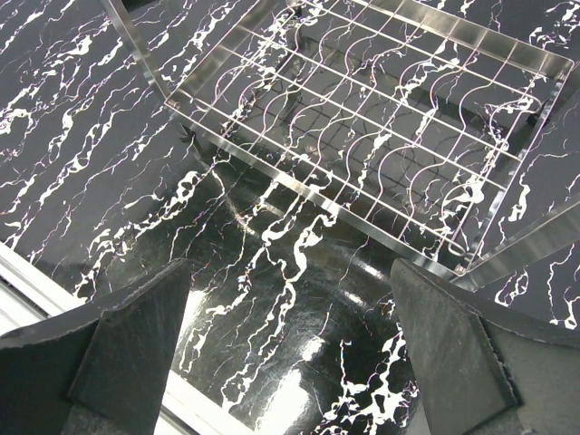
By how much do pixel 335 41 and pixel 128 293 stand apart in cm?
51.1

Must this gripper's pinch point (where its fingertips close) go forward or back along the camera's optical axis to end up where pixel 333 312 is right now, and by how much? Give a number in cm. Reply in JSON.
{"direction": "forward", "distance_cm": 23.1}

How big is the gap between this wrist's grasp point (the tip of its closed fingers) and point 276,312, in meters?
0.25

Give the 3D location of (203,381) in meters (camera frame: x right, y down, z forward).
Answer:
(-0.094, 0.167, 0.366)

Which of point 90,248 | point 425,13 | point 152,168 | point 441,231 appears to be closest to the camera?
point 441,231

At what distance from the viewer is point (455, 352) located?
0.299 feet

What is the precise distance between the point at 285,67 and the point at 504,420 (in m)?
0.51

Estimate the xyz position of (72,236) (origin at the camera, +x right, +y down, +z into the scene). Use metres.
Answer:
(-0.275, 0.018, 0.437)

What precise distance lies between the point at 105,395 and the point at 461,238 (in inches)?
15.45

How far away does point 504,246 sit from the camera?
0.803 feet

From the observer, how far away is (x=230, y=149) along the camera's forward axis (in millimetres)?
447

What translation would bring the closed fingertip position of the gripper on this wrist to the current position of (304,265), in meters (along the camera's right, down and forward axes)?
(0.014, 0.030, 0.252)

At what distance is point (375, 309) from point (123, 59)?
0.51m

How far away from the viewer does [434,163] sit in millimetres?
432

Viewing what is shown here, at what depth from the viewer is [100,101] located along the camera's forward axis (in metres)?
0.51

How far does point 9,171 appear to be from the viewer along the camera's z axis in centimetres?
47.8

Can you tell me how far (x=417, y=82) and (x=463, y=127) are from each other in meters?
0.09

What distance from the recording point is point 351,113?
0.47 meters

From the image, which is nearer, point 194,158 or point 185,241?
point 185,241

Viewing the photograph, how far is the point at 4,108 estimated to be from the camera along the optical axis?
0.52m

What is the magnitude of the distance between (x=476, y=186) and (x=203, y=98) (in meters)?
0.37

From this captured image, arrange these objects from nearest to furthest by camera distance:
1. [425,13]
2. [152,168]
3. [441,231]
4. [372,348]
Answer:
[372,348] → [441,231] → [152,168] → [425,13]

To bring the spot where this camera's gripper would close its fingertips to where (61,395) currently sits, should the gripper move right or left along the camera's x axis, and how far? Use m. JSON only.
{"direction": "left", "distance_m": 0.043}

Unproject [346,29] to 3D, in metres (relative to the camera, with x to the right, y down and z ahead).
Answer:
(0.078, -0.283, 0.520)

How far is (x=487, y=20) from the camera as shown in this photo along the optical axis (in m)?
0.51

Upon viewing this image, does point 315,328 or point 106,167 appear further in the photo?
point 106,167
